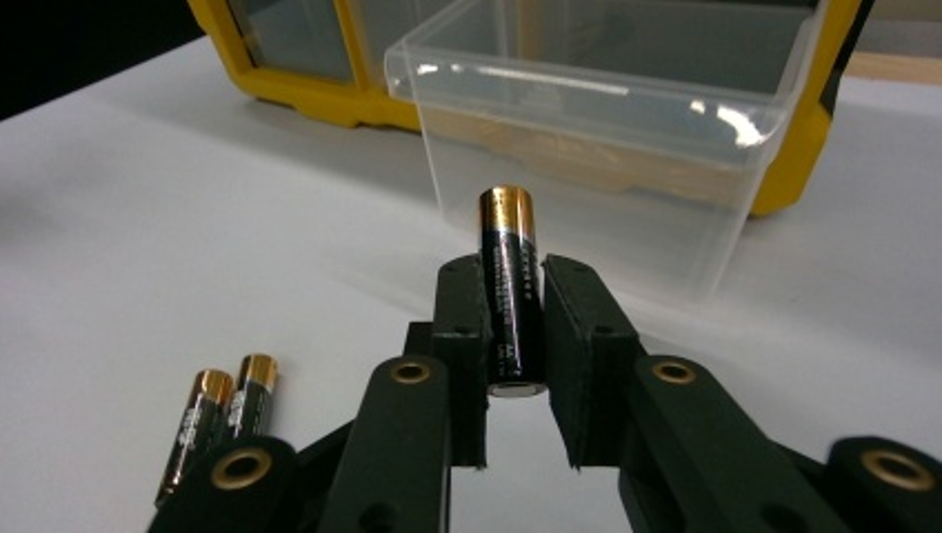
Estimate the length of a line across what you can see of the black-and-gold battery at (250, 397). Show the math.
Real size: about 1.4 cm
Edge pixels: (234, 393), (270, 403)
Size in the image = sqrt((270 - 234)^2 + (403 - 393)^2) = 37 px
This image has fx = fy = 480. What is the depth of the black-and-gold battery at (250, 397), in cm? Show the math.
Distance from the camera = focal length * real size / size in the image = 480 * 1.4 / 37 = 18.2 cm
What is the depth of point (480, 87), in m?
0.138
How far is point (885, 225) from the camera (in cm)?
21.5
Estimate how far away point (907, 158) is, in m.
0.247
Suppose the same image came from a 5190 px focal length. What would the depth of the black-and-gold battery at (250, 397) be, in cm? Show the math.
Distance from the camera = focal length * real size / size in the image = 5190 * 1.4 / 37 = 196.4 cm
